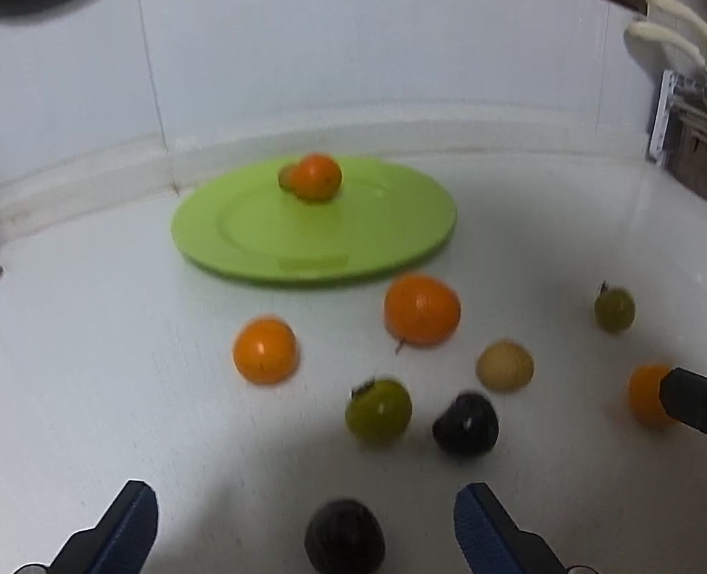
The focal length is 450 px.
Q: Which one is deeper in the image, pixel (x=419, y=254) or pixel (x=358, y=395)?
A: pixel (x=419, y=254)
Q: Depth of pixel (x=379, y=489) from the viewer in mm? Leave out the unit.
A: 165
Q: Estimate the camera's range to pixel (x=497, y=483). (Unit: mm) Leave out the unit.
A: 167
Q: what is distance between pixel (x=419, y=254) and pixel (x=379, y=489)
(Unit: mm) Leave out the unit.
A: 157
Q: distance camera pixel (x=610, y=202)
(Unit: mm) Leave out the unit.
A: 433
